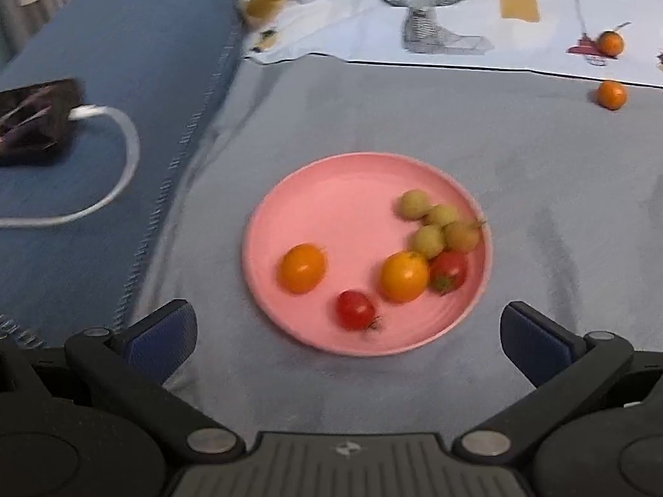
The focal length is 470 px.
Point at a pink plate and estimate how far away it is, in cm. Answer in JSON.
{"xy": [337, 204], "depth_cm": 42.1}
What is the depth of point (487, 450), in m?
0.06
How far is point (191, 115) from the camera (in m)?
0.47
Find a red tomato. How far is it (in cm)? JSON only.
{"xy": [449, 272], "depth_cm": 35.3}
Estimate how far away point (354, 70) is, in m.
0.57
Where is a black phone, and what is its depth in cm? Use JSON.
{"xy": [23, 124], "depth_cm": 27.0}
